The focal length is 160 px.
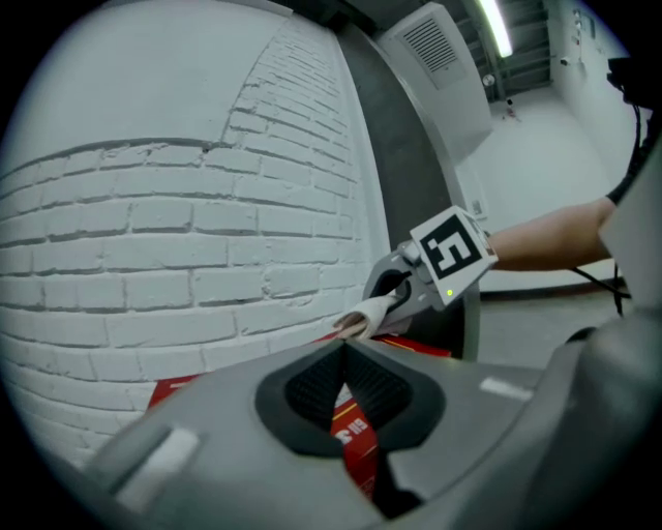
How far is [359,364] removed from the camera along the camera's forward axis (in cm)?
9.0

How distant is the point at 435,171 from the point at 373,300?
1.232 ft

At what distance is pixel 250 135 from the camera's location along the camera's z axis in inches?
10.69

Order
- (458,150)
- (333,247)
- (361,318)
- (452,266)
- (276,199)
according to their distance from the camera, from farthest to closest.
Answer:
(458,150) → (333,247) → (276,199) → (361,318) → (452,266)

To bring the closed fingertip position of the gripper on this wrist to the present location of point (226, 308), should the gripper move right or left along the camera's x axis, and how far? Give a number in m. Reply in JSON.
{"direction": "left", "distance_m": 0.196}

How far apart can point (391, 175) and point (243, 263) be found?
0.477 metres

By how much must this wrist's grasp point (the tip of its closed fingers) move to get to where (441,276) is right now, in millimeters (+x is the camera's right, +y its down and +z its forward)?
(100, -39, 32)

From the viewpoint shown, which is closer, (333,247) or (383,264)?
(383,264)

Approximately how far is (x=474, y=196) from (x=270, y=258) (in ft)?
10.581

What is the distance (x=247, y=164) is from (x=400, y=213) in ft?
1.355

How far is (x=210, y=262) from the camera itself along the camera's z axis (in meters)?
0.222

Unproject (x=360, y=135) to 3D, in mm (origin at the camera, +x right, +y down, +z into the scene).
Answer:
(93, -481, 487)

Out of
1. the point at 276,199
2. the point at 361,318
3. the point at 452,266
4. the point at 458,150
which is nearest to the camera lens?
the point at 452,266

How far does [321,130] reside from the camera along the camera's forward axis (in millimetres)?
398

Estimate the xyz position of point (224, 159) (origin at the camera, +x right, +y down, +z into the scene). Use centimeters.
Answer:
(-22.2, -20.6, 24.0)

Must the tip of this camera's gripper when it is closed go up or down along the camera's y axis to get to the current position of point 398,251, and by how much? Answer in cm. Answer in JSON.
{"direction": "up", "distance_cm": 7.0}

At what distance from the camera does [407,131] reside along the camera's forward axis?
1.234 ft

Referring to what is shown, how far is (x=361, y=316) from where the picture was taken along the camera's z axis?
0.196 metres

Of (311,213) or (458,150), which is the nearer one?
(311,213)

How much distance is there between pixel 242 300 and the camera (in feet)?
0.814

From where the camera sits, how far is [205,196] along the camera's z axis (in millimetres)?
220

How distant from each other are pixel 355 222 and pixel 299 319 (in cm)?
29.7

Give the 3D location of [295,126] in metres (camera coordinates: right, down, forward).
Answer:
(-0.112, -0.377, 0.344)

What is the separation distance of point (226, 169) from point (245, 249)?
0.558ft

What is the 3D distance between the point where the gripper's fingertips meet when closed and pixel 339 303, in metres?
0.268

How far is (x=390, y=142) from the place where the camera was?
1.401 feet
